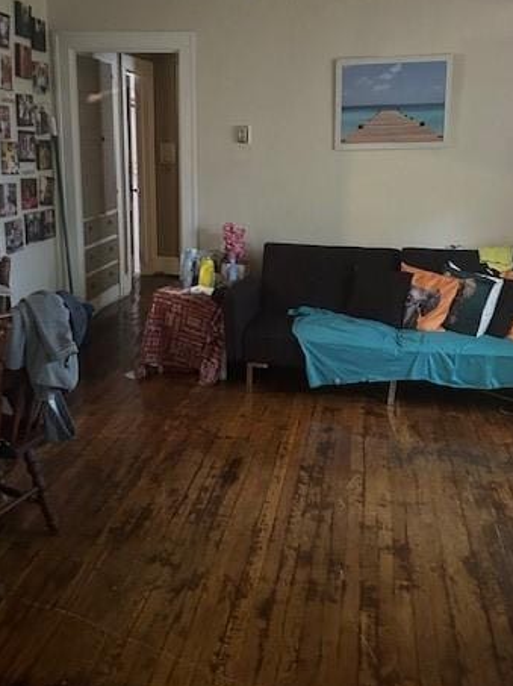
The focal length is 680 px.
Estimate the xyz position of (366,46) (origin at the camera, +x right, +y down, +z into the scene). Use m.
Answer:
(0.71, -1.91, 4.30)

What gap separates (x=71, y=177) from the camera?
15.9 ft

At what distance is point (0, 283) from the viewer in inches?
110

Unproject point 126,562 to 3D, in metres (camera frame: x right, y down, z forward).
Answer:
(-0.45, 0.75, 2.38)

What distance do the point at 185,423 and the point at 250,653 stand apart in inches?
64.8

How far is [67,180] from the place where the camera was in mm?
4846

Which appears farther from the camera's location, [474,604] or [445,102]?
[445,102]

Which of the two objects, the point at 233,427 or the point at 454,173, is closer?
the point at 233,427

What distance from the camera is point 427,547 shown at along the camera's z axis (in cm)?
252

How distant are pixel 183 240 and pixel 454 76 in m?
2.08

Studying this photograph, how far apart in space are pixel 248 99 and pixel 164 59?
259cm

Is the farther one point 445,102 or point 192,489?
point 445,102

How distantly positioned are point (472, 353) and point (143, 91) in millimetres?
4433

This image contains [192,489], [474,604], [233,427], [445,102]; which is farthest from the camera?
[445,102]

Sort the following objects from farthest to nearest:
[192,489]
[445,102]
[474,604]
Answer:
[445,102] > [192,489] > [474,604]

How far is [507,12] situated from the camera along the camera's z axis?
4.15 m

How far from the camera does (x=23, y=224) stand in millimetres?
4465

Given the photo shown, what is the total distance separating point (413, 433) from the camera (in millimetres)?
3493

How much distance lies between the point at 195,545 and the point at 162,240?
498cm

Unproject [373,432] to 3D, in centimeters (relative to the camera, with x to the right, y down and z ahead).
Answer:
(59, 45, 350)

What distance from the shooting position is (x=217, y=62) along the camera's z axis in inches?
176

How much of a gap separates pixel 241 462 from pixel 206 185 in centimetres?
227

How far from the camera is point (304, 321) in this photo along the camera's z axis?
13.1 ft
